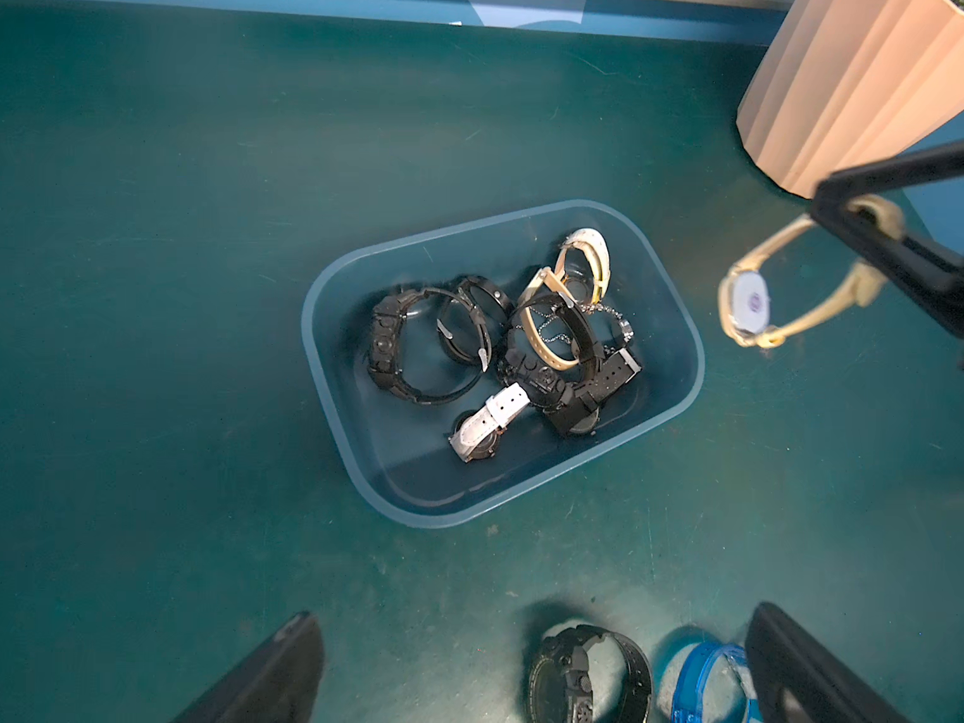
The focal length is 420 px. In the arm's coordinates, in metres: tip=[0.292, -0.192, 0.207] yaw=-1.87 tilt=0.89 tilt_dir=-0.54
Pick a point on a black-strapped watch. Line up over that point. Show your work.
Black-strapped watch: at (560, 682)
Where the gripper would land: (448, 571)
Gap right in the picture ≈ 0.060 m
Gap up in the picture ≈ -0.052 m
Picture right, in the arm's axes = (cos(yaw), sin(yaw)) = (cos(-1.87), sin(-1.87)) = (-0.295, -0.956)
Picture up, in the arm's axes = (-sin(yaw), cos(yaw)) = (0.956, -0.295)
Move = gap right × picture right + gap up × picture up = 0.060 × (-0.295, -0.956) + (-0.052) × (0.956, -0.295) = (-0.067, -0.042) m
New position = tip + move = (0.292, -0.192) + (-0.067, -0.042) = (0.225, -0.234) m
Distance to move = √((-0.067)² + (-0.042)²) = 0.079 m
Already lined up (within 0.02 m)? 0.079 ≥ 0.02, so no
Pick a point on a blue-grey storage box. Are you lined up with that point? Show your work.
Blue-grey storage box: at (408, 473)
Where the gripper would land: (448, 571)
Gap right in the picture ≈ -0.030 m
Gap up in the picture ≈ 0.054 m
Picture right, in the arm's axes = (cos(yaw), sin(yaw)) = (cos(-1.87), sin(-1.87)) = (-0.295, -0.956)
Picture up, in the arm's axes = (-sin(yaw), cos(yaw)) = (0.956, -0.295)
Move = gap right × picture right + gap up × picture up = -0.030 × (-0.295, -0.956) + 0.054 × (0.956, -0.295) = (0.060, 0.013) m
New position = tip + move = (0.292, -0.192) + (0.060, 0.013) = (0.352, -0.179) m
Distance to move = √(0.060² + 0.013²) = 0.061 m
Lined up (within 0.02 m)? 0.061 ≥ 0.02, so no
